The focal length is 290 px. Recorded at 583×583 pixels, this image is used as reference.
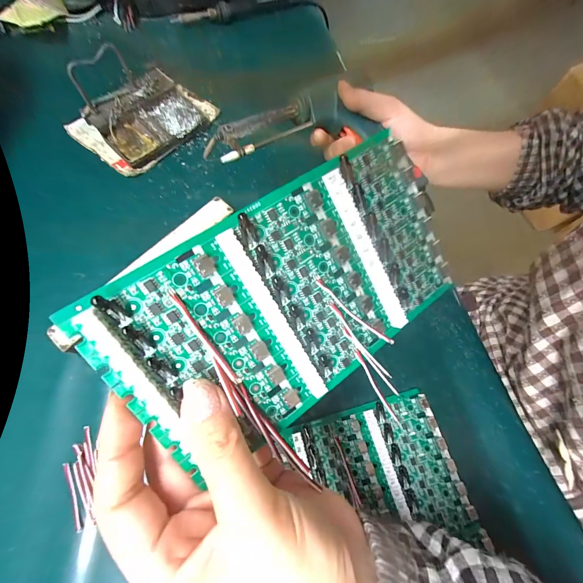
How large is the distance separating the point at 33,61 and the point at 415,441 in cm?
65.0

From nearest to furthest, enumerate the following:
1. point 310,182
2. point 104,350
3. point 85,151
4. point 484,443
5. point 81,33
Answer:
point 104,350 → point 310,182 → point 484,443 → point 85,151 → point 81,33

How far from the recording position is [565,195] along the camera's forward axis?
0.314 metres

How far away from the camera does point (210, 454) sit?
114mm

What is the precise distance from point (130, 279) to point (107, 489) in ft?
0.282

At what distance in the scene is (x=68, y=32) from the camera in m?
0.413

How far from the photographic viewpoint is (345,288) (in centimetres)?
15.9

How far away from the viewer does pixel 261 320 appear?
0.143 meters

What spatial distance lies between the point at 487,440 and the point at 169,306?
0.895 feet

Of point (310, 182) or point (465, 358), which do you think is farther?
point (465, 358)

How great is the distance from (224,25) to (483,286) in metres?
0.532

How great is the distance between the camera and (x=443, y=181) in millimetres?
320

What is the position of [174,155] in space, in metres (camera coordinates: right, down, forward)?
(-0.141, -0.164, 0.348)

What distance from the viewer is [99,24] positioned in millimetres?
422

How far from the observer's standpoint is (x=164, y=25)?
42.2 cm

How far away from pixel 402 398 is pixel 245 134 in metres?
0.263

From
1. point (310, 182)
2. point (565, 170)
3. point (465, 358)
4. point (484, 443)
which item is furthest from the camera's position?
point (565, 170)

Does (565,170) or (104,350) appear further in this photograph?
(565,170)

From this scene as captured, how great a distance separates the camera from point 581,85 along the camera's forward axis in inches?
42.10

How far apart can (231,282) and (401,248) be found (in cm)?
10.4

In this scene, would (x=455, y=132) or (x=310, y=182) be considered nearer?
(x=310, y=182)

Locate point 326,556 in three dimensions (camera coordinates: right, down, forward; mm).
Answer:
(13, 97, 105)

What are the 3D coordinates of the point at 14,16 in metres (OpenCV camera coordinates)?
(-0.363, -0.360, 0.378)
